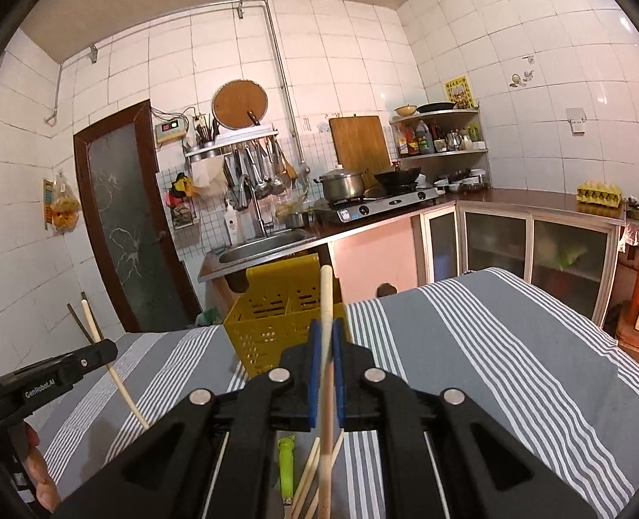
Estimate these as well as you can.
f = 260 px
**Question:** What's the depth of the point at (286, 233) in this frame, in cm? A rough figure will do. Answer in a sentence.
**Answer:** In camera coordinates, the point at (286, 233) has a depth of 149 centimeters.

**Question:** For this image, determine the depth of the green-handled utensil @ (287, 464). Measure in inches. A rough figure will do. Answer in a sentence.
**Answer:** The distance from the camera to the green-handled utensil @ (287, 464) is 8 inches.

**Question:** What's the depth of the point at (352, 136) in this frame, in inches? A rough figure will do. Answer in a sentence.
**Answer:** The point at (352, 136) lies at roughly 67 inches from the camera.

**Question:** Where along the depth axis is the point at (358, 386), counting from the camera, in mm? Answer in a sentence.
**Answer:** Looking through the camera, the point at (358, 386) is about 75 millimeters away.

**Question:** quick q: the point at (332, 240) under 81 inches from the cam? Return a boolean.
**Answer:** true

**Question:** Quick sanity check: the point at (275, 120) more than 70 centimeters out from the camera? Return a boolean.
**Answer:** true

